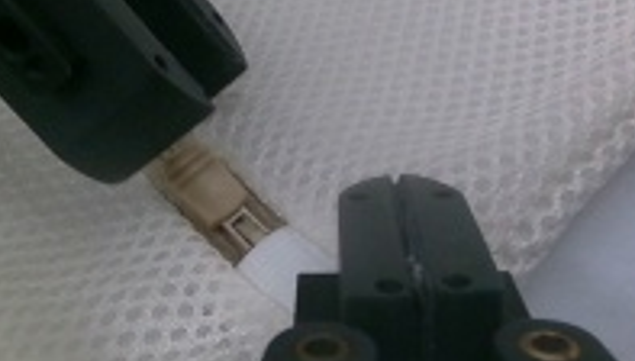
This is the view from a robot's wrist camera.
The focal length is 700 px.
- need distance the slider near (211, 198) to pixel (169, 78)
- Roughly 0.023 meters in a straight line.
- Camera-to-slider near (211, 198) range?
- It's roughly 0.121 meters from the lens.
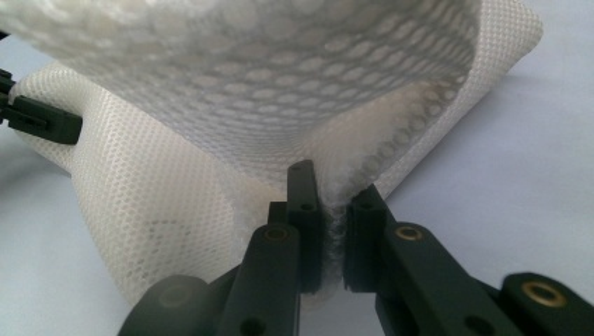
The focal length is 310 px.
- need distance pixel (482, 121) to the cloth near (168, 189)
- Roughly 0.192 meters in a straight line.
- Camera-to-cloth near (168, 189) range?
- It's roughly 0.163 meters from the lens.
